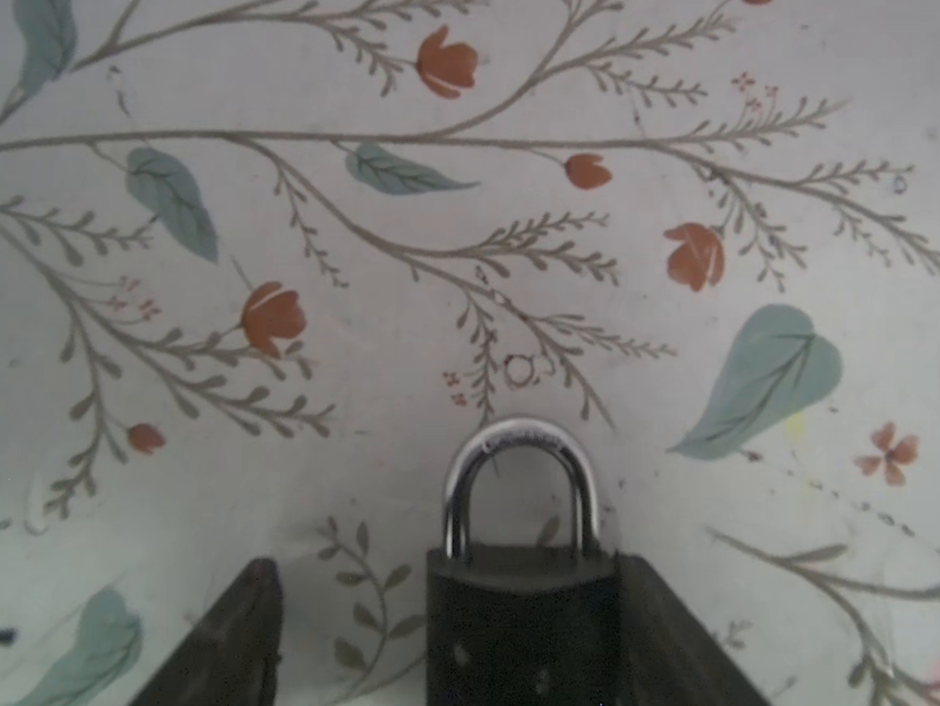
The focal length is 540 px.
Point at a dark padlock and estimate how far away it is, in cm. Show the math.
Location: (523, 605)
Edge pixels: (427, 591), (618, 591)
Apparent size = 618 - 427 = 191 px
True size ≈ 3.1 cm
Distance from the camera = focal length * true size / apparent size = 540 * 3.1 / 191 = 8.8 cm
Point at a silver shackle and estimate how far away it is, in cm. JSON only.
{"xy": [507, 434], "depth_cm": 9.8}
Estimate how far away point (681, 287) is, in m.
0.099
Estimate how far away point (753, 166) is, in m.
0.099
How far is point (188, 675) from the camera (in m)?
0.067
